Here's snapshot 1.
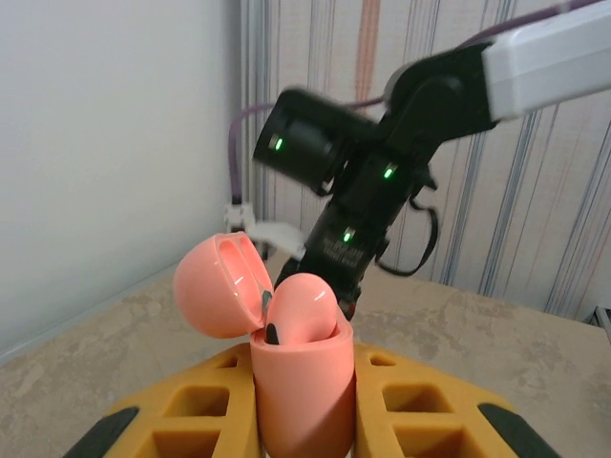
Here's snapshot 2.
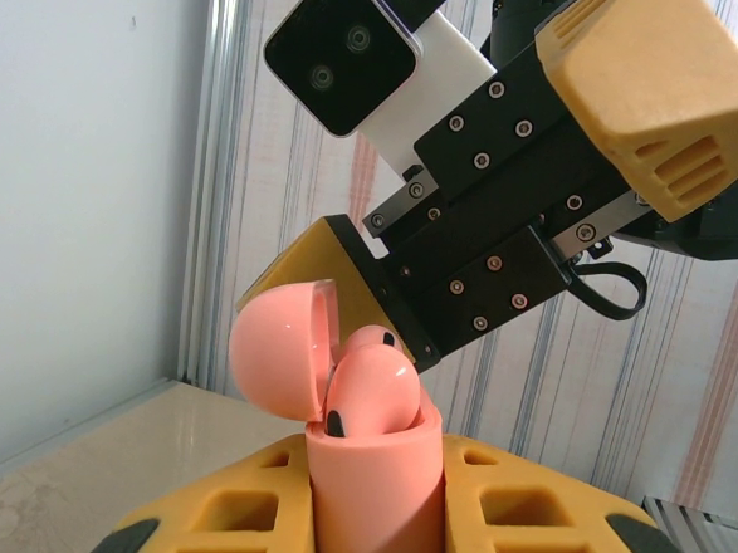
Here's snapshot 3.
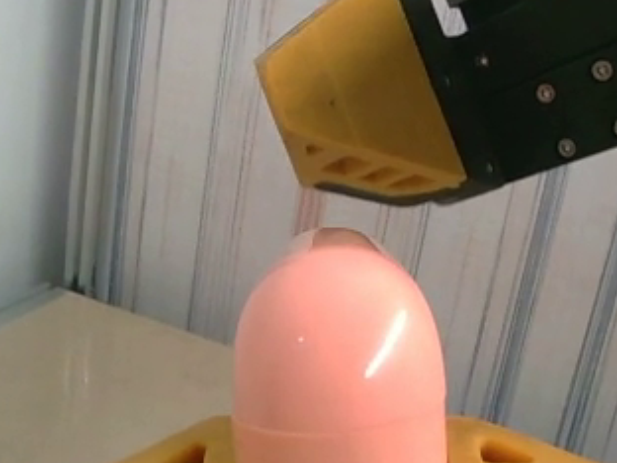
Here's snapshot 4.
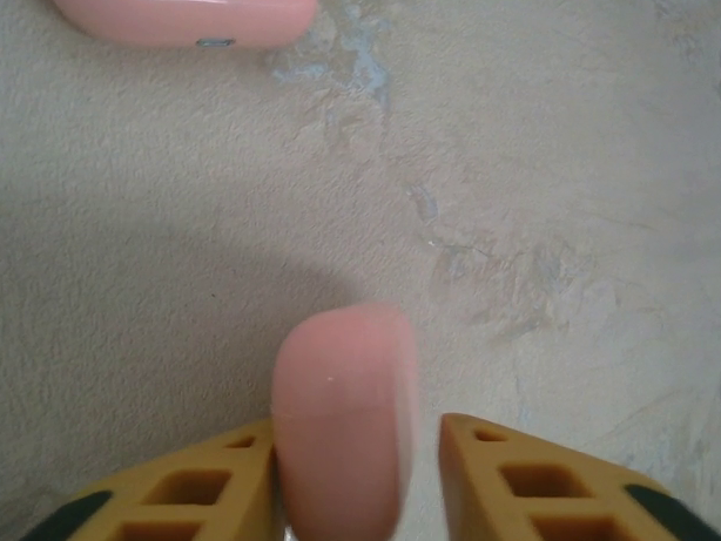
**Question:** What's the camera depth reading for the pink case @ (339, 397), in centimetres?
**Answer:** ~6.7 cm

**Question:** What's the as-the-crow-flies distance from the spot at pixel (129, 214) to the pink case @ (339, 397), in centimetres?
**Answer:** ~6.4 cm

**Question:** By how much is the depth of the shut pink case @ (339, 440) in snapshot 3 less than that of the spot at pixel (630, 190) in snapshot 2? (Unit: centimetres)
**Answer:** 7.9 cm

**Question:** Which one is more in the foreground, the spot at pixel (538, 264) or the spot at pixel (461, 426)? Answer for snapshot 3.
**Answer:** the spot at pixel (461, 426)

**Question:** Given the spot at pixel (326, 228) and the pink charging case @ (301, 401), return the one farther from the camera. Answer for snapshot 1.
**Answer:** the spot at pixel (326, 228)

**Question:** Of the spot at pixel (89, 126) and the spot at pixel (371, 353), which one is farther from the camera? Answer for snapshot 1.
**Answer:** the spot at pixel (89, 126)

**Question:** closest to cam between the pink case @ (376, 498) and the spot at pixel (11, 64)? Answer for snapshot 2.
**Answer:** the pink case @ (376, 498)

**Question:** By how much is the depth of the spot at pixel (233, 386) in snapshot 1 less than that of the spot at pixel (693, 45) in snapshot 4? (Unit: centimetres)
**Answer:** 23.8 cm

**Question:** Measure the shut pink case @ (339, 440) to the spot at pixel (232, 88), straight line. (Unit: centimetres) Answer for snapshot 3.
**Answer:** ~73.8 cm

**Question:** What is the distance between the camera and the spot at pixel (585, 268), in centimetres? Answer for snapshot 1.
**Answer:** ~63.8 cm

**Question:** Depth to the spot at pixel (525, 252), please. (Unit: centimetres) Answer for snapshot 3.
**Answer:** ~71.5 cm

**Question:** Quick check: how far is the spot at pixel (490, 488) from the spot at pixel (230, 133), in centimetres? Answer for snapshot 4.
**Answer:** ~9.6 cm

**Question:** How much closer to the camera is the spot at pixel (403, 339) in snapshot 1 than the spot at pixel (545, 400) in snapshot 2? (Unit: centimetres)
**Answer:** 14.2 cm

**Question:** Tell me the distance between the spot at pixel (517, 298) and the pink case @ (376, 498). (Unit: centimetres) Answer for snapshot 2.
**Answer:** ~10.8 cm

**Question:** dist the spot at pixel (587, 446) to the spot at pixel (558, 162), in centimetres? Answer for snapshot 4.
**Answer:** ~12.2 cm

